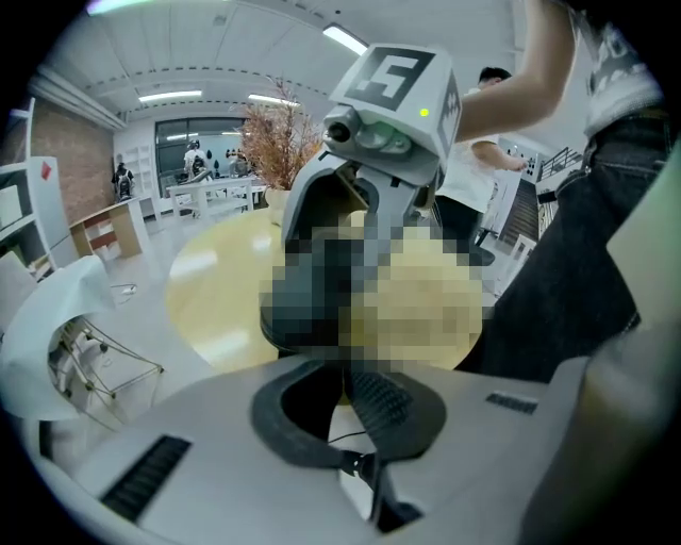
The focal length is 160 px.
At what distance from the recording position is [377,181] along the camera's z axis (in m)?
0.107

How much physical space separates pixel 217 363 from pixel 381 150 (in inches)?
7.82

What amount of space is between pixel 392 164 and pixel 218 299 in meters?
0.206

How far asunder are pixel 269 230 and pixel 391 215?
28.8 centimetres

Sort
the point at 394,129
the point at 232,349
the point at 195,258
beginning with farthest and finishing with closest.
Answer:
the point at 195,258 → the point at 232,349 → the point at 394,129

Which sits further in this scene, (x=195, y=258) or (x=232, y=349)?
(x=195, y=258)

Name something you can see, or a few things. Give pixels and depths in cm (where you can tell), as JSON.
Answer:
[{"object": "dark window", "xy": [202, 139]}, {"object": "round yellow table", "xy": [218, 294], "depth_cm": 15.3}]

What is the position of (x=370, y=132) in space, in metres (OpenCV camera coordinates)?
(0.021, -0.096, 0.091)

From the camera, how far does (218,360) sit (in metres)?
0.097

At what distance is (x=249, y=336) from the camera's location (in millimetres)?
121

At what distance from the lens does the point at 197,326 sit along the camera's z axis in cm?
11.5

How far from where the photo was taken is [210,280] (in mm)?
168

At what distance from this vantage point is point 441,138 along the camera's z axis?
0.072 m

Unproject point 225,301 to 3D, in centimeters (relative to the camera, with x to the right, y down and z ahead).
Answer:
(-12.3, 3.4, 14.7)

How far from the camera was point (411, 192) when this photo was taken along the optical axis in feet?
0.317

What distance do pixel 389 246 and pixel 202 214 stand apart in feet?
5.055

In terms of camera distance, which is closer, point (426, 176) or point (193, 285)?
point (426, 176)

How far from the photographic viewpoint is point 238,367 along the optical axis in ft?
0.319
